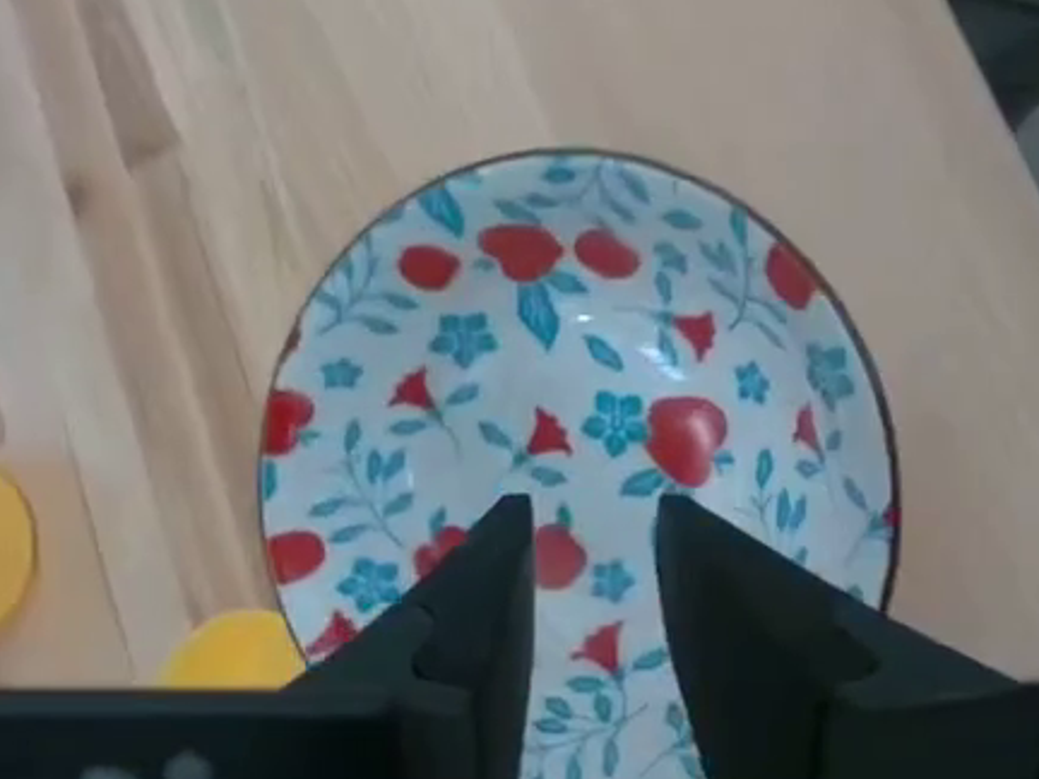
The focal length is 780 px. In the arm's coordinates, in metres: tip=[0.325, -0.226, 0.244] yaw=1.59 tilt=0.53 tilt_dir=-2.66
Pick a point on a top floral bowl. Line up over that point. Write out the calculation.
Top floral bowl: pixel (578, 342)
Spot straight below the gripper: (687, 488)
Gap right in the image ≈ -0.015 m
Gap up in the image ≈ 0.036 m
Image right, in the arm's axes = (cos(yaw), sin(yaw)) = (cos(1.59), sin(1.59)) = (-0.019, 1.000)
Image up, in the arm's axes = (-sin(yaw), cos(yaw)) = (-1.000, -0.019)
Move = gap right · image right + gap up · image up = -0.015 · (-0.019, 1.000) + 0.036 · (-1.000, -0.019) = (-0.036, -0.016) m
Target = tip + move = (0.325, -0.226) + (-0.036, -0.016) = (0.289, -0.242) m
Distance to move = √((-0.036)² + (-0.016)²) = 0.039 m
Lined up already (within 0.02 m)? 0.039 ≥ 0.02, so no
